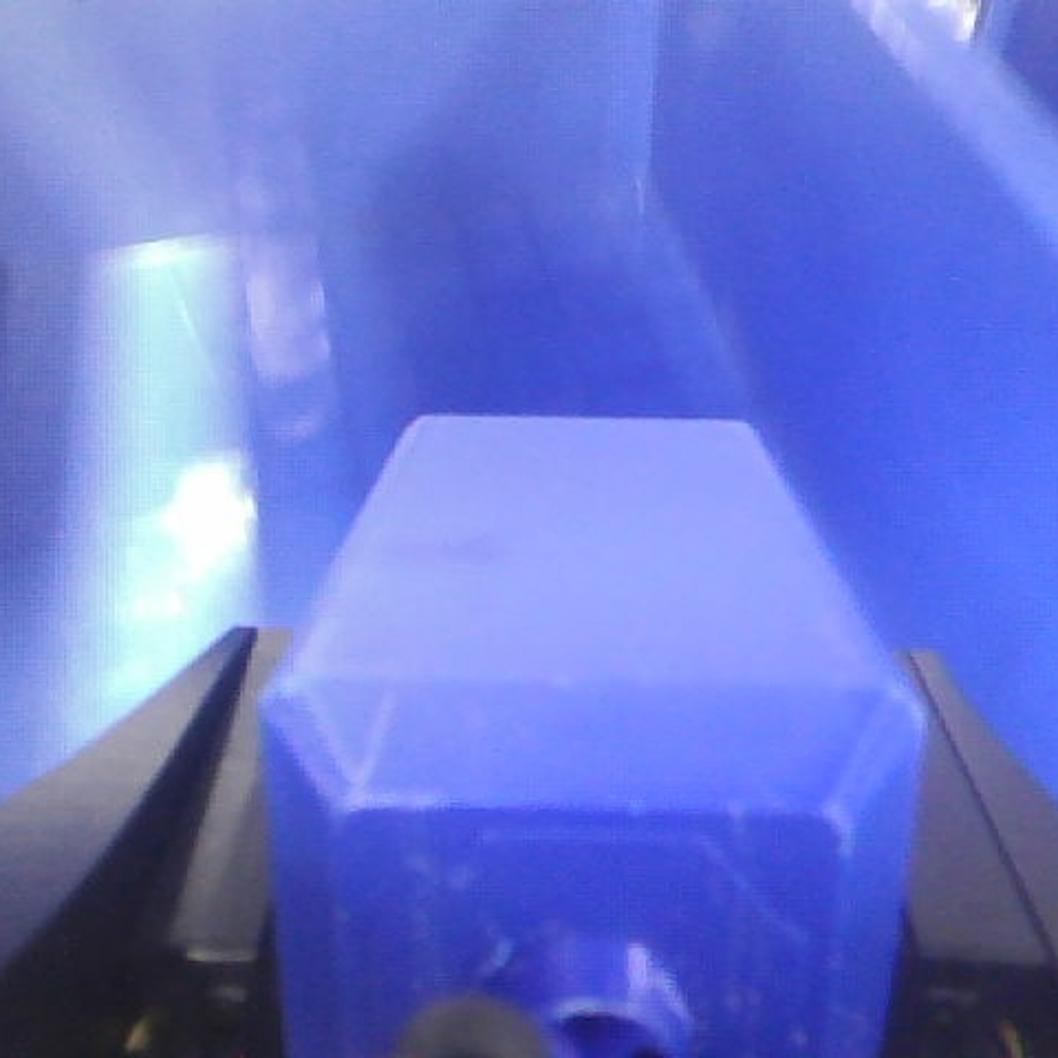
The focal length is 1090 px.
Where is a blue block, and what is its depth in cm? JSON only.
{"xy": [591, 717], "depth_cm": 7.3}
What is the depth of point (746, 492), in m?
0.106
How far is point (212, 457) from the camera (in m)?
0.398
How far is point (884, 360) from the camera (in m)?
0.293
